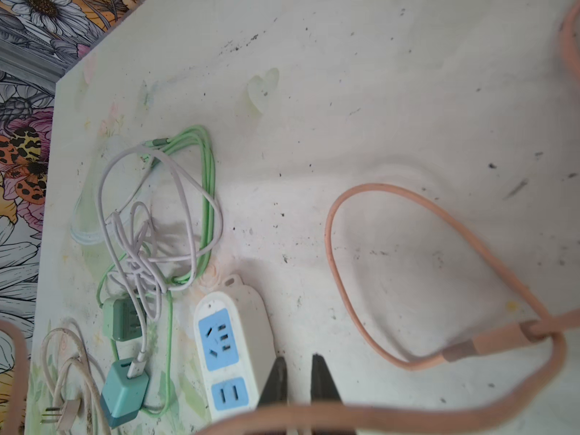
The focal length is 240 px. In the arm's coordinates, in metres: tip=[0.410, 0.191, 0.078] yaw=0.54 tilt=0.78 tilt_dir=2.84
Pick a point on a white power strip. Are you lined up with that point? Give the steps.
White power strip: pixel (233, 336)
Spot straight below the gripper: (353, 327)
Gap right in the image ≈ -0.073 m
Gap up in the image ≈ -0.010 m
Image right, in the arm's axes = (cos(yaw), sin(yaw)) = (cos(0.54), sin(0.54)) = (0.858, 0.514)
Image up, in the arm's axes = (-sin(yaw), cos(yaw)) = (-0.514, 0.858)
Move = gap right × image right + gap up × image up = -0.073 × (0.858, 0.514) + (-0.010) × (-0.514, 0.858) = (-0.057, -0.046) m
New position = tip + move = (0.410, 0.191) + (-0.057, -0.046) = (0.353, 0.145) m
Distance to move = √((-0.057)² + (-0.046)²) = 0.073 m
Lined up (within 0.02 m)? 0.073 ≥ 0.02, so no
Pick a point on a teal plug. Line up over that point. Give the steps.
Teal plug: pixel (122, 392)
Spot straight below the gripper: (353, 327)
Gap right in the image ≈ -0.230 m
Gap up in the image ≈ -0.086 m
Image right, in the arm's axes = (cos(yaw), sin(yaw)) = (cos(0.54), sin(0.54)) = (0.858, 0.514)
Image up, in the arm's axes = (-sin(yaw), cos(yaw)) = (-0.514, 0.858)
Move = gap right × image right + gap up × image up = -0.230 × (0.858, 0.514) + (-0.086) × (-0.514, 0.858) = (-0.153, -0.192) m
New position = tip + move = (0.410, 0.191) + (-0.153, -0.192) = (0.257, -0.001) m
Distance to move = √((-0.153)² + (-0.192)²) = 0.246 m
Lined up already (within 0.02 m)? 0.246 ≥ 0.02, so no
